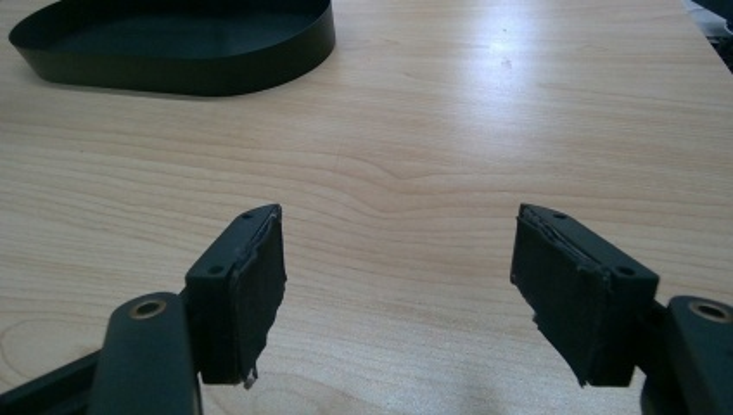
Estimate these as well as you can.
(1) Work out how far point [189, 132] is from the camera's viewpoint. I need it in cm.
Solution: 24.8
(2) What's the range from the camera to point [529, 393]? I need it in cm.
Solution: 12.7
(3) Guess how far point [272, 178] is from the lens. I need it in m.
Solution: 0.210
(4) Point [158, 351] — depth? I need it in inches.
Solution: 2.1
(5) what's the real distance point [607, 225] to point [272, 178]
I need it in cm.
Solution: 16.9
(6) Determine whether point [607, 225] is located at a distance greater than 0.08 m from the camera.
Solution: Yes
